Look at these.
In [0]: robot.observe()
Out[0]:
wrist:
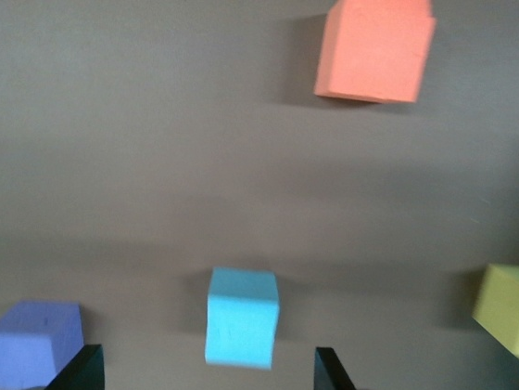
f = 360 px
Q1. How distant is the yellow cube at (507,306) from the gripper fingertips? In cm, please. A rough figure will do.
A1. Something like 29 cm.

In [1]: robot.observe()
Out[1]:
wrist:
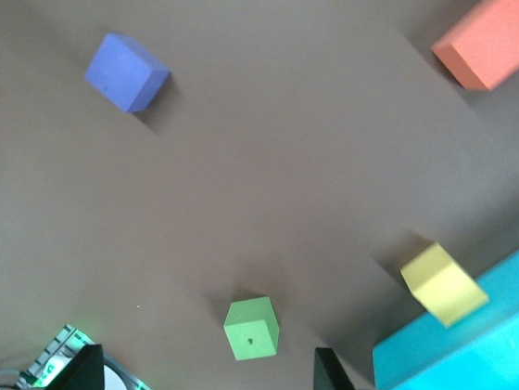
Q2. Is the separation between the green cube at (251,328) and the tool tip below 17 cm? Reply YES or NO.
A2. NO

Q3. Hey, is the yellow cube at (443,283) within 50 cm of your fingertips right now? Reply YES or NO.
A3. YES

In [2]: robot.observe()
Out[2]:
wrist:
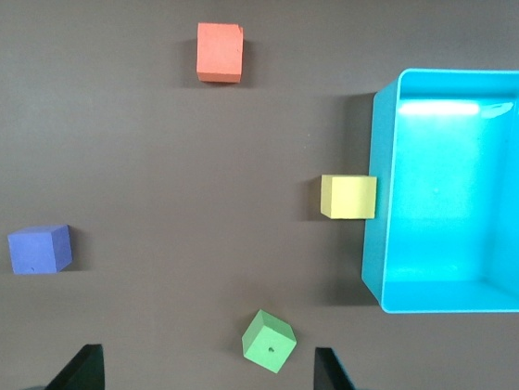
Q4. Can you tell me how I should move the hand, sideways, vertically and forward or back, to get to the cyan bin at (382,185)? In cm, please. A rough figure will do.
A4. 22 cm right, 7 cm up and 34 cm forward in the hand's frame.

